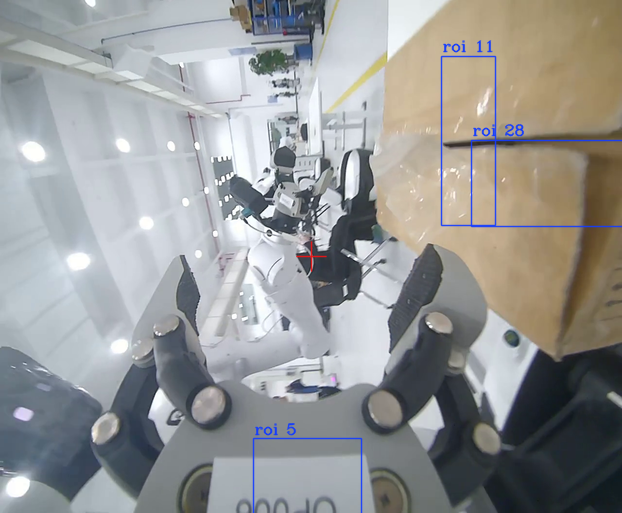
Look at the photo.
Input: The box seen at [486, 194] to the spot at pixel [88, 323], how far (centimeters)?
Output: Approx. 485 cm.
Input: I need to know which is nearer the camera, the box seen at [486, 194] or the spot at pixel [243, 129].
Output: The box seen at [486, 194].
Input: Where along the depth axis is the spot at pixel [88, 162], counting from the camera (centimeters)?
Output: Approx. 374 cm.
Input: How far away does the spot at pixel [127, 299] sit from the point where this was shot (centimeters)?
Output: Approx. 421 cm.
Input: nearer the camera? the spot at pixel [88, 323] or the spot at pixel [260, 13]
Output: The spot at pixel [88, 323].
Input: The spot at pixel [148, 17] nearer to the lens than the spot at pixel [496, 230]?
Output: No.
